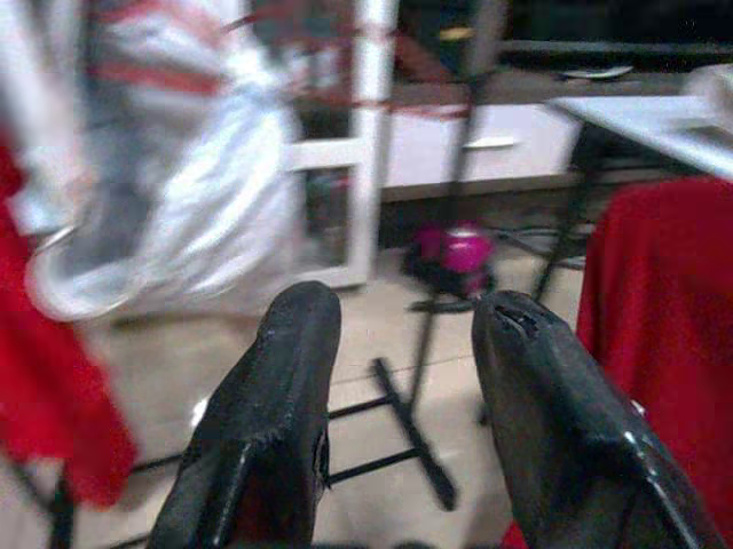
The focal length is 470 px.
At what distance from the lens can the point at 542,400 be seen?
0.217ft

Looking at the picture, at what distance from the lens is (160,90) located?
441 mm

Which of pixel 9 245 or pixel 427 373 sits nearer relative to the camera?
pixel 9 245

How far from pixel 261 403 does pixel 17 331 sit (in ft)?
1.385

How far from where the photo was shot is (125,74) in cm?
44.3

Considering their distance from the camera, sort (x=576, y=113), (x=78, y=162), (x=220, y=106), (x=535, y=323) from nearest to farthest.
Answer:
(x=535, y=323)
(x=220, y=106)
(x=78, y=162)
(x=576, y=113)

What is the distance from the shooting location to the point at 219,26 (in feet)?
1.239

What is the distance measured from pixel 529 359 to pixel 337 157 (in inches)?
36.37

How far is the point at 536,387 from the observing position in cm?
6.8

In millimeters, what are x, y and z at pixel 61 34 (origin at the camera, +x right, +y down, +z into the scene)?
(-268, -211, 400)

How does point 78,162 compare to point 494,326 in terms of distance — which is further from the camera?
point 78,162

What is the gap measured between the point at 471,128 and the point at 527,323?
584 mm

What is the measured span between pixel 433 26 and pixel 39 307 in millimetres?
875

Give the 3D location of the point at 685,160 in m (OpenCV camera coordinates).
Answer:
(0.328, -0.121, 0.477)

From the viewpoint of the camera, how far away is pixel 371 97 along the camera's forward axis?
93.0 centimetres

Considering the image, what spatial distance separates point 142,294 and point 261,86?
0.208 metres

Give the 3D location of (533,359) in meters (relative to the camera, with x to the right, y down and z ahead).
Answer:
(0.025, 0.013, 0.071)

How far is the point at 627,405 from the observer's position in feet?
0.201

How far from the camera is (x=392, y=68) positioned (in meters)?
0.980

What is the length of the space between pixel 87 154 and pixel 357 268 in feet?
2.413

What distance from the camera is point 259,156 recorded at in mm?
401

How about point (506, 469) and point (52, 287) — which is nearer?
point (506, 469)

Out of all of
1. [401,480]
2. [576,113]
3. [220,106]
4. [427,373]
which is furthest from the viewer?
[427,373]
